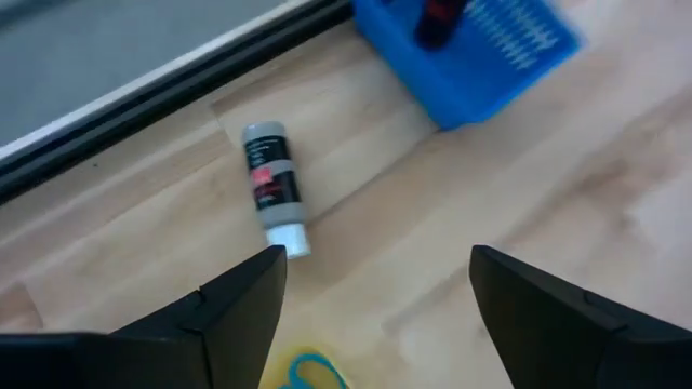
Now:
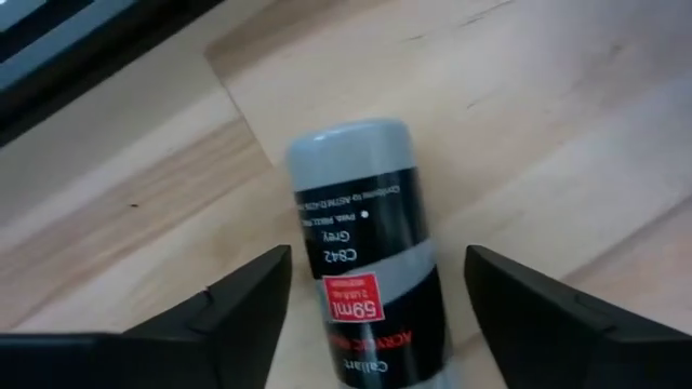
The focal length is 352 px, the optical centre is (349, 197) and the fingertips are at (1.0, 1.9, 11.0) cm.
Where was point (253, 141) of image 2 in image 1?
[224, 141]
